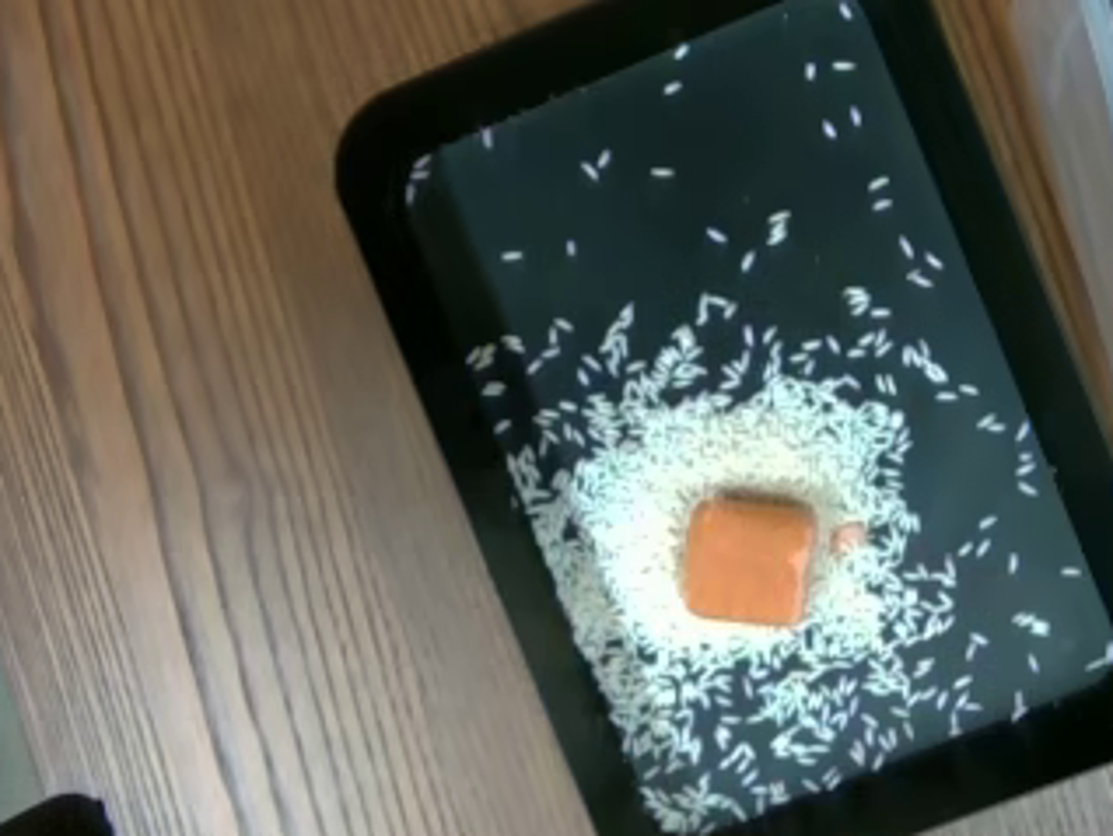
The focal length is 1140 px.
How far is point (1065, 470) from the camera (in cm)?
37.0
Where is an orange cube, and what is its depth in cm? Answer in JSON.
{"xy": [750, 540], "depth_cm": 35.5}
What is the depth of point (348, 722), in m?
0.396
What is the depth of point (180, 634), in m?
0.399
